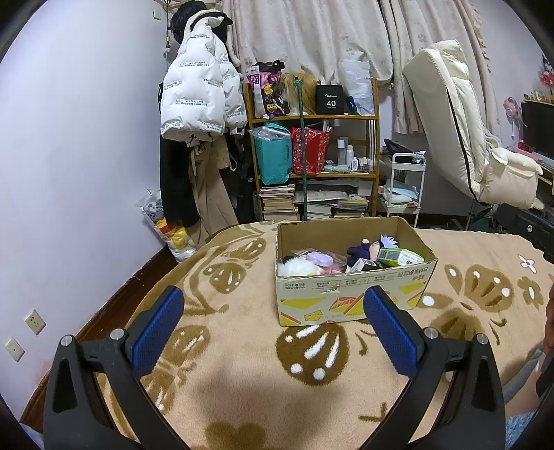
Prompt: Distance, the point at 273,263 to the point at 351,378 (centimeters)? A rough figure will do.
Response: 30 centimeters

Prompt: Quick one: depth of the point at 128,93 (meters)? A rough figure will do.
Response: 0.80 meters

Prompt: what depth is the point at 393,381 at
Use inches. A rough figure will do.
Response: 8 inches

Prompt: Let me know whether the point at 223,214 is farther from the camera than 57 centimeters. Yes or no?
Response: Yes

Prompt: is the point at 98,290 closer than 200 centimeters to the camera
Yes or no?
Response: Yes

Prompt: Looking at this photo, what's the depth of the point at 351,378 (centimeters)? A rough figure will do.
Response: 22 centimeters

